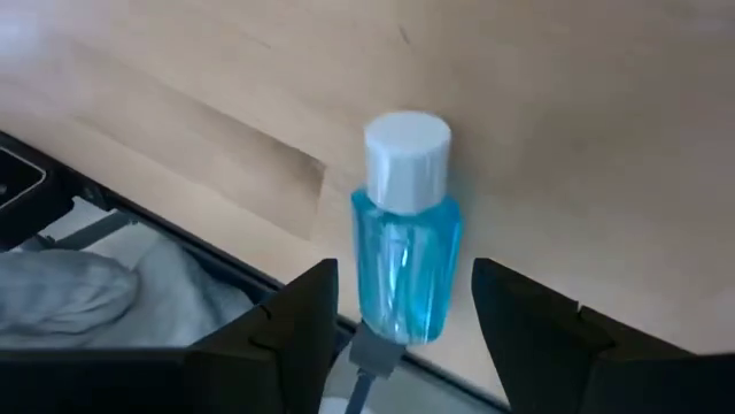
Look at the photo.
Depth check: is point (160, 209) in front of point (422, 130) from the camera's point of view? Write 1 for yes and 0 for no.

0

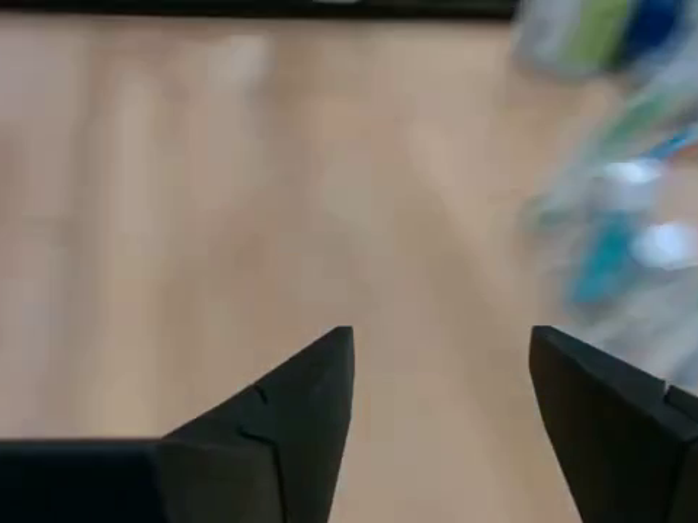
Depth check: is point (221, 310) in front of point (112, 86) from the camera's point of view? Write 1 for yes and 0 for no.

1

